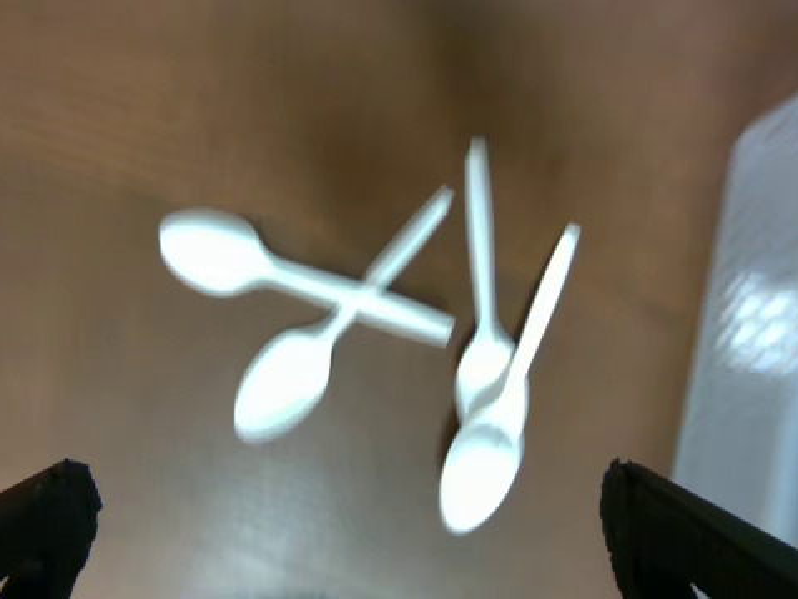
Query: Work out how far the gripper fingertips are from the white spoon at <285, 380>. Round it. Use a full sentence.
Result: The gap from the gripper tips to the white spoon at <285, 380> is around 19 centimeters.
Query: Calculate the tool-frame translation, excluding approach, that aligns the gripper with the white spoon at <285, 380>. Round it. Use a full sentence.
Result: It's 3 centimeters left and 9 centimeters down in the gripper's frame.
